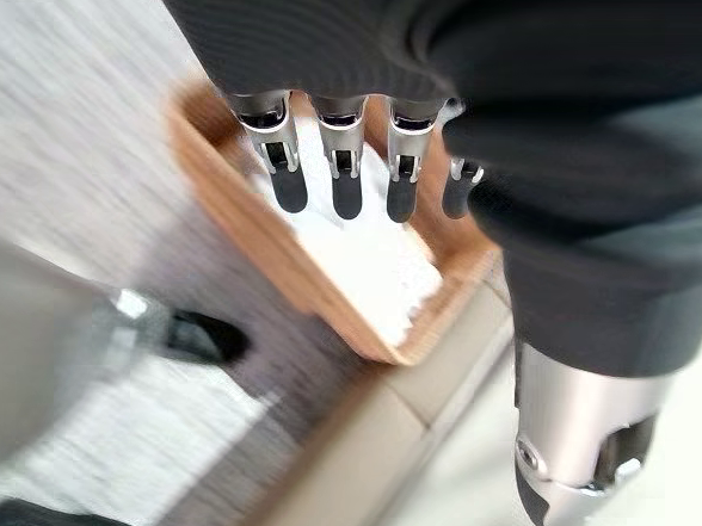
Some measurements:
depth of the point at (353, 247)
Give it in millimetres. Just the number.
494
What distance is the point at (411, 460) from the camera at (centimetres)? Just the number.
40.0
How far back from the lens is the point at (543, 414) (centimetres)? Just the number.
8.0
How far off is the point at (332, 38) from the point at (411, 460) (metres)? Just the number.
0.425
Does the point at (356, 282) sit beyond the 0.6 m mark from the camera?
no
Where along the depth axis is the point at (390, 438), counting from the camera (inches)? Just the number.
16.1
